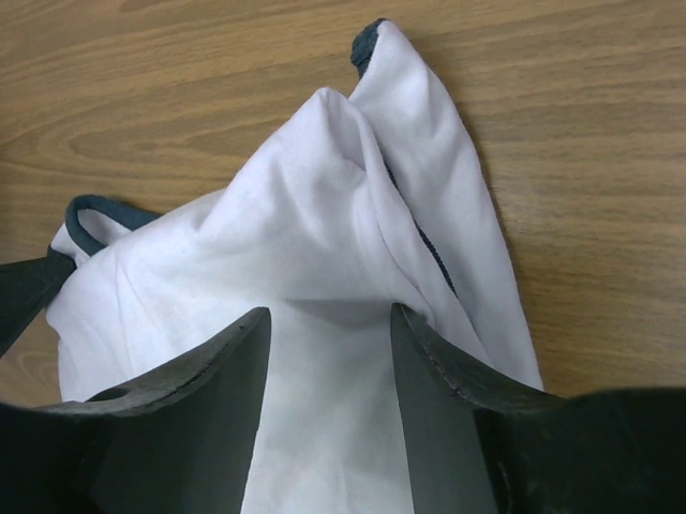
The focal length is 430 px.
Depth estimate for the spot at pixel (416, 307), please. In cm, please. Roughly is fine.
It's 14 centimeters away.
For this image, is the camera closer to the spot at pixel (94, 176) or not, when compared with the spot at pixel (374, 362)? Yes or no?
no
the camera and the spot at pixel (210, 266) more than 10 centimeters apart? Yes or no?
yes
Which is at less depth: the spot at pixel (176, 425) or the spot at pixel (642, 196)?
The spot at pixel (176, 425), it seems.
